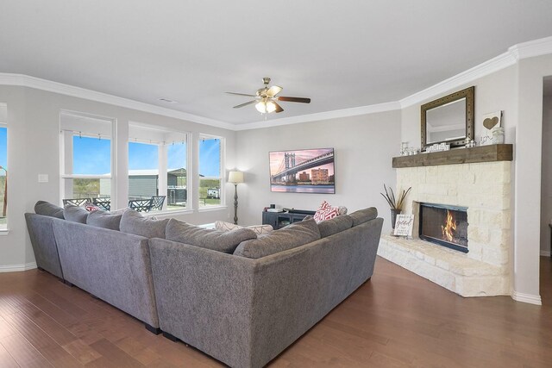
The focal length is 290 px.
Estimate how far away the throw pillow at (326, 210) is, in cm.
397.7
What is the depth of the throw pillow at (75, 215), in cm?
321.9
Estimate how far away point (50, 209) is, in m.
3.762
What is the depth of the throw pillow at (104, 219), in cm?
281.8
